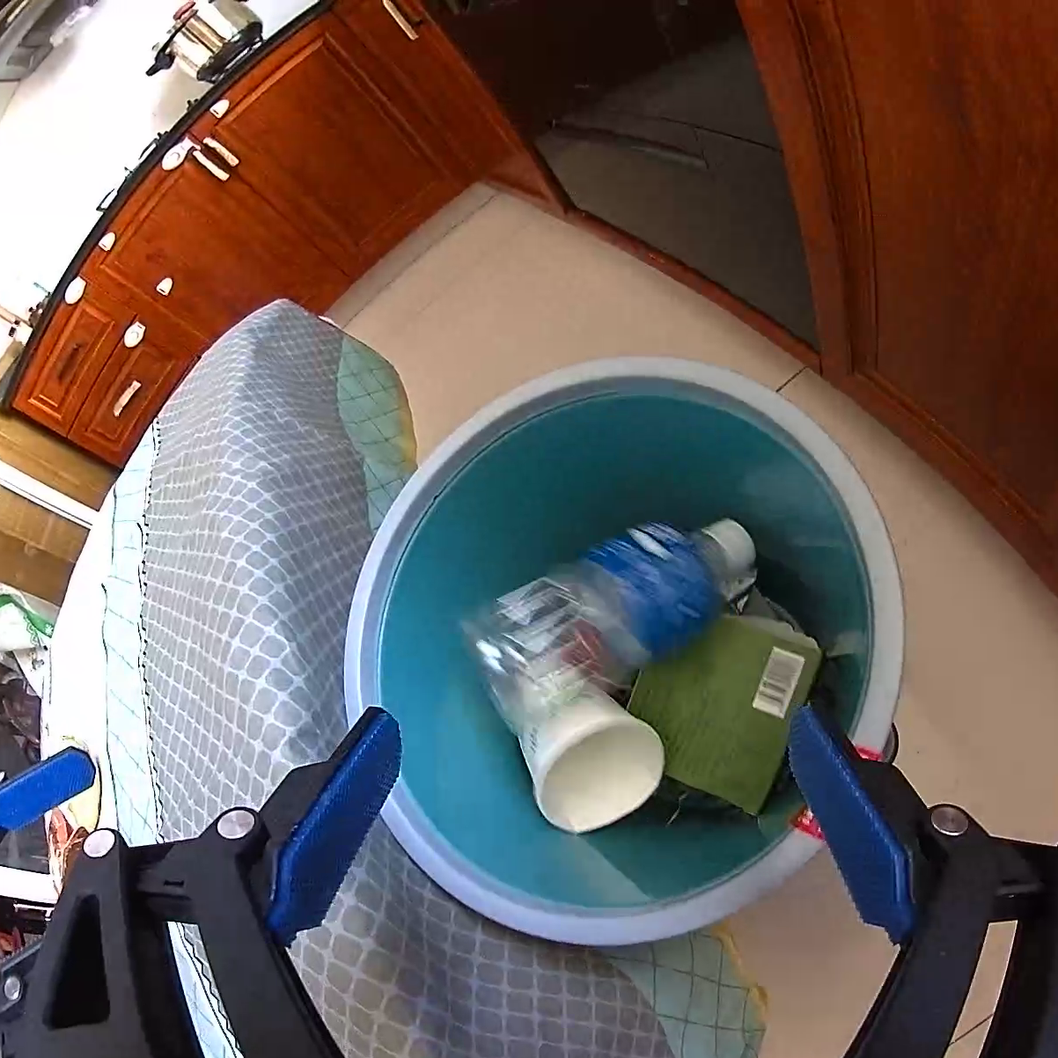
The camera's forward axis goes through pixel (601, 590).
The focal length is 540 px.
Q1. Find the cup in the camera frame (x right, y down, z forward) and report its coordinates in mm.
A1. [-1, 104, 261]

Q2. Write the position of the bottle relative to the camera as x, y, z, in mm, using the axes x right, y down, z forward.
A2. [26, 16, 264]

